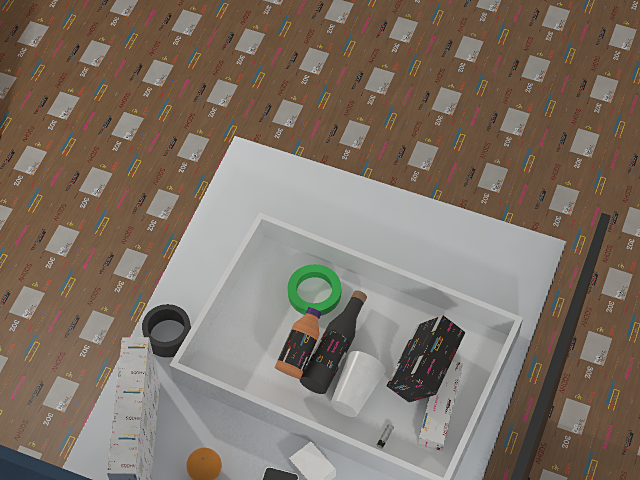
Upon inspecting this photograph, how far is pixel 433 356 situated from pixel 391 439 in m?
0.188

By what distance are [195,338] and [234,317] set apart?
0.386ft

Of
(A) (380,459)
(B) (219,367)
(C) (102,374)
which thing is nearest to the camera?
(A) (380,459)

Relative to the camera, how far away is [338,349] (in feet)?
9.279

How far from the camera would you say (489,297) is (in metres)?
2.952

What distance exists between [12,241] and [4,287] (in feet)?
0.507

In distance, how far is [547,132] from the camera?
4.274 metres

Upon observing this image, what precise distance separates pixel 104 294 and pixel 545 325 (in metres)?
1.253

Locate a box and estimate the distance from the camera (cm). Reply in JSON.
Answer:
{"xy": [134, 412], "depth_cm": 260.8}

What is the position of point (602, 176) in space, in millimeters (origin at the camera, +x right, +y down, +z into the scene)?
(846, -190, 4188)

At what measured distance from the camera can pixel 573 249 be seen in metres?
4.056

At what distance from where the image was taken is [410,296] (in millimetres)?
2952

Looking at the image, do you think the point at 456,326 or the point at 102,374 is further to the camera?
the point at 102,374

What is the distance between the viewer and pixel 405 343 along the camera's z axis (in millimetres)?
2894

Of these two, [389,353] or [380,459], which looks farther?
[389,353]

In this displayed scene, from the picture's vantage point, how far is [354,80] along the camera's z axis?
4.387 metres

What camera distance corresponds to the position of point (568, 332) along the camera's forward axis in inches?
108.72

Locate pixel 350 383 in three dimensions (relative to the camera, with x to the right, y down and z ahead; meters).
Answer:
(0.060, 0.284, 2.767)
